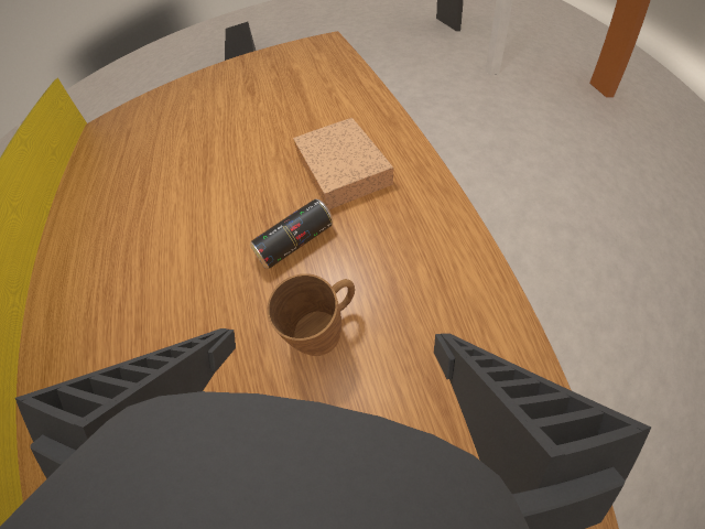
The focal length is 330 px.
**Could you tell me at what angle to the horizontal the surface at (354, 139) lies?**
approx. 0°

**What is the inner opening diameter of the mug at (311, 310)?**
approx. 0.080 m

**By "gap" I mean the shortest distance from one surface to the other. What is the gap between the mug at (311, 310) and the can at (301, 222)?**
approx. 0.086 m

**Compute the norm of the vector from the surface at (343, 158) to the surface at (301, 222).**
approx. 0.159 m

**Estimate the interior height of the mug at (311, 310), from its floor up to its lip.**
approx. 0.100 m

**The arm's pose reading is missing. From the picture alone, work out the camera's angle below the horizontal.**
approx. 60°

